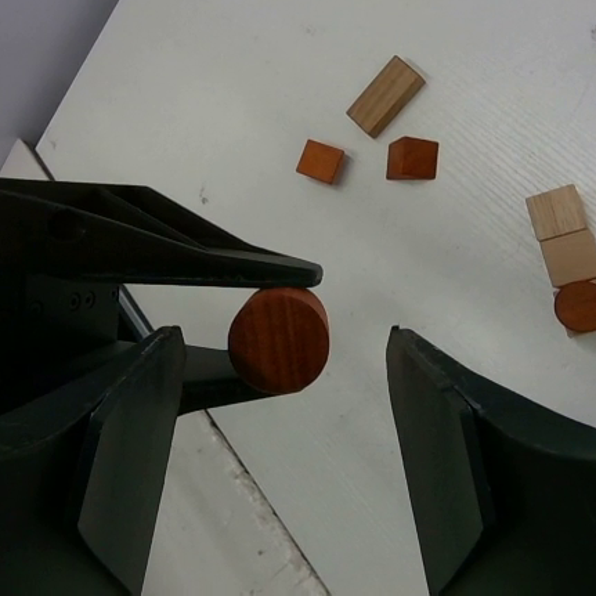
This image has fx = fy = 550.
Operator: If you number the objects in this photo along a horizontal line so that the round reddish-brown cylinder block seen at <280, 336> gets a larger number than the tan block seen at <556, 212>, do you start counting from the right or left? Format: JSON
Robot: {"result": "right"}
Operator: Cropping steadily from the left border, which object starts losing pixels first: the red-brown block seen at <412, 154> or the round reddish-brown cylinder block seen at <280, 336>? Format: JSON
Robot: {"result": "the round reddish-brown cylinder block"}
Operator: If someone pokes the left side of the tan block seen at <556, 212> from the camera's perspective, does it slide closer or farther with respect to the red-brown block seen at <412, 154>? Format: JSON
Robot: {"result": "farther"}
Operator: If a lamp at the camera lit two equally pale objects, which would get less light, the tan block seen at <556, 212> or the round reddish-brown cylinder block seen at <280, 336>? Format: JSON
Robot: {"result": "the tan block"}
Operator: If you ran a tape measure from the lens to each object, which of the red-brown block seen at <412, 154> or the round reddish-brown cylinder block seen at <280, 336> would give the larger reading? Format: JSON
Robot: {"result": "the red-brown block"}
